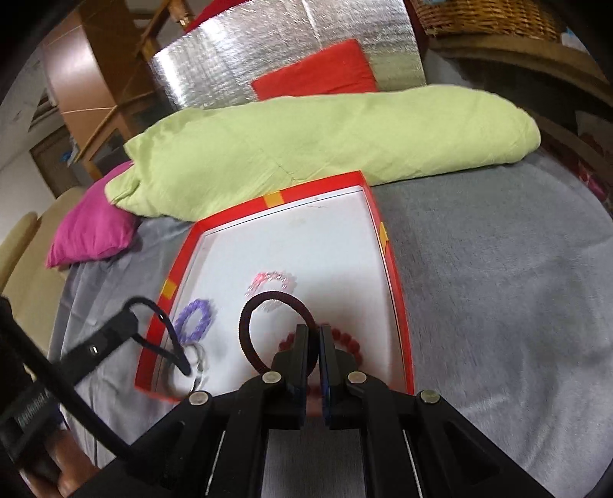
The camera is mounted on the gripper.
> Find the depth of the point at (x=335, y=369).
8.8 centimeters
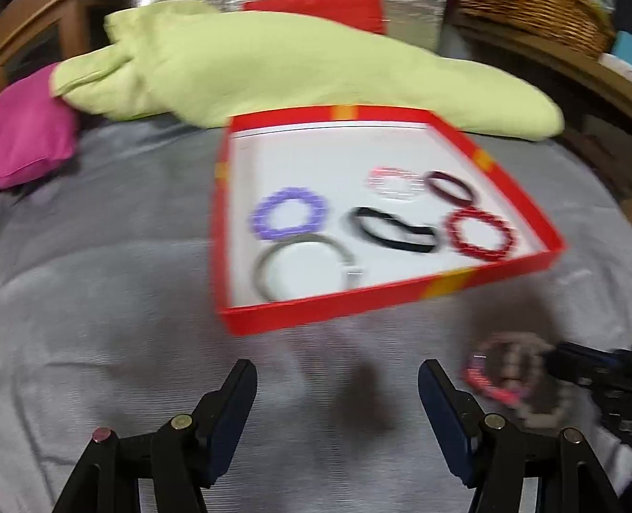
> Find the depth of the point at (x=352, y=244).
20.8 centimeters
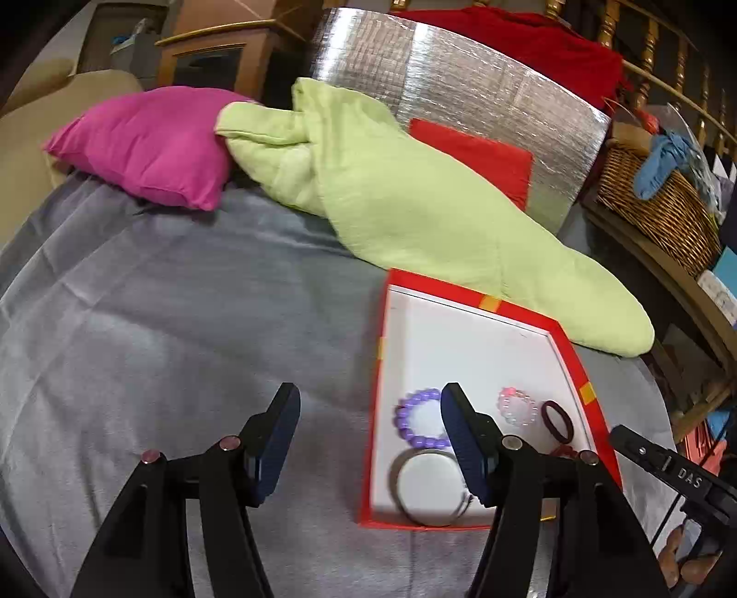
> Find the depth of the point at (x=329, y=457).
18.3 centimeters
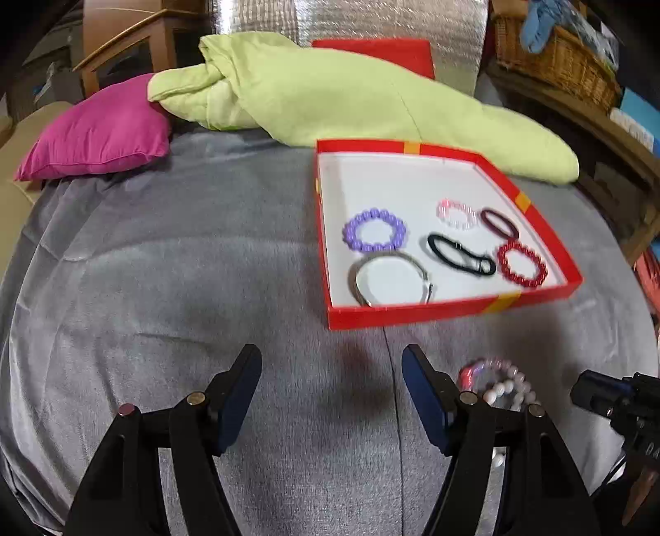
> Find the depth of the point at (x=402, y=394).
14.8 centimeters
